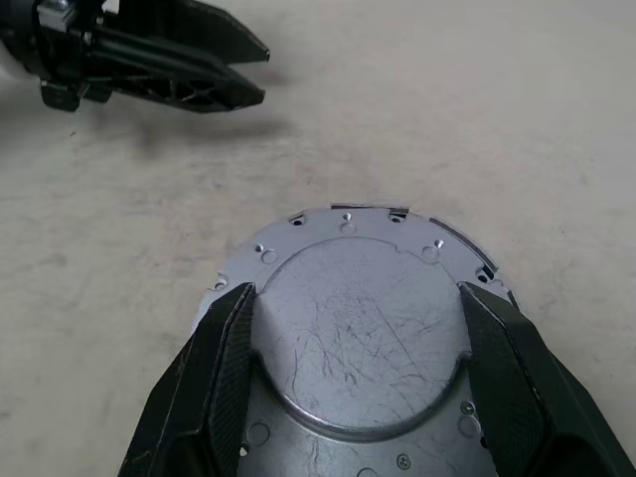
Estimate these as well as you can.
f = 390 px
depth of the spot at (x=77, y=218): 190 mm.
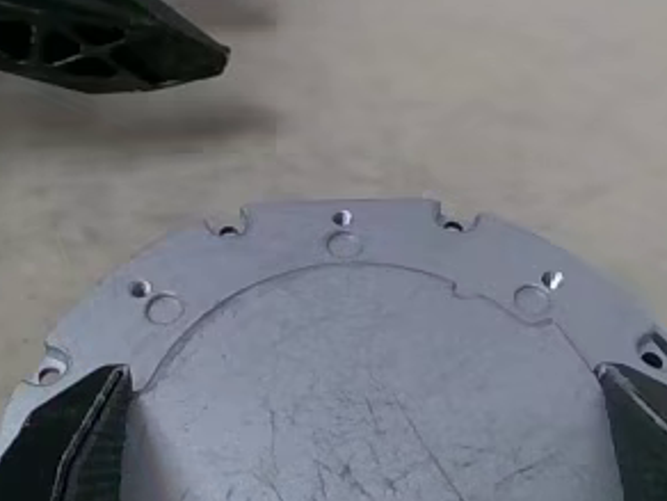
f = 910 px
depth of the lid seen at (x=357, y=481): 100 mm.
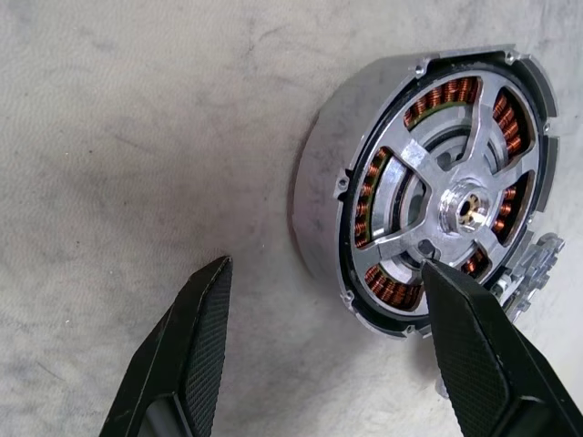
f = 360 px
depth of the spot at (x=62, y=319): 92 mm.
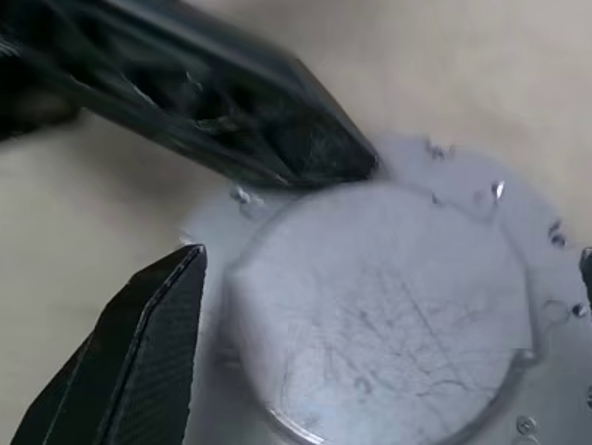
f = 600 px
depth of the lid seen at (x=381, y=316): 110 mm.
